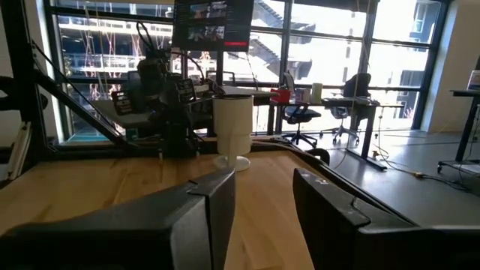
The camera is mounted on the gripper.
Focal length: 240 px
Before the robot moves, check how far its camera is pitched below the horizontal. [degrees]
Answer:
About 17°
